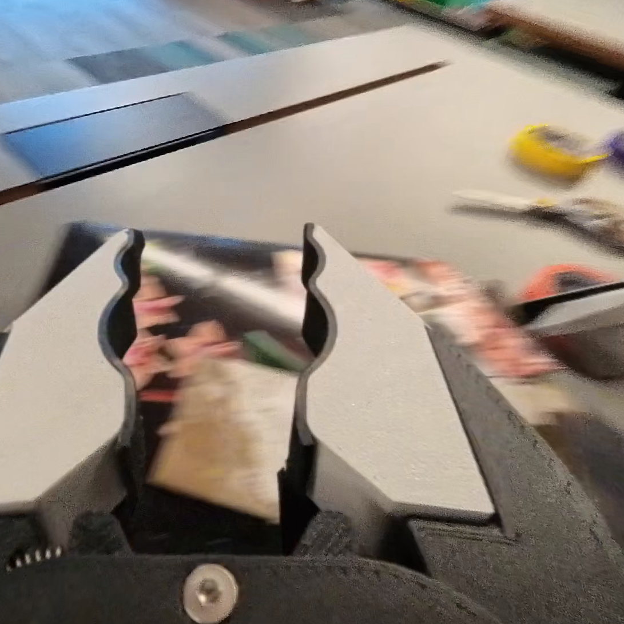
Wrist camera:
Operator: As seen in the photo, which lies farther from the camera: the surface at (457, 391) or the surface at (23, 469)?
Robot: The surface at (457, 391).
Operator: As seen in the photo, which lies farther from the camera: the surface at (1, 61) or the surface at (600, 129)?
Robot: The surface at (1, 61).
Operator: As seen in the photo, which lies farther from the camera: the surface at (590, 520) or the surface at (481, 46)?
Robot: The surface at (481, 46).
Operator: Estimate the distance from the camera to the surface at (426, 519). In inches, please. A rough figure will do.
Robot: 3 inches.
